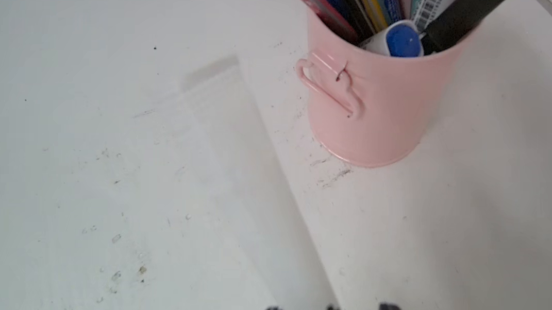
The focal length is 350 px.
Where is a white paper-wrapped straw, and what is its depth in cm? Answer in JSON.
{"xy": [261, 184], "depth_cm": 24.5}
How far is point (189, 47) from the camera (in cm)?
29.9
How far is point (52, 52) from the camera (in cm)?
28.9
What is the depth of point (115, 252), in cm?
21.9
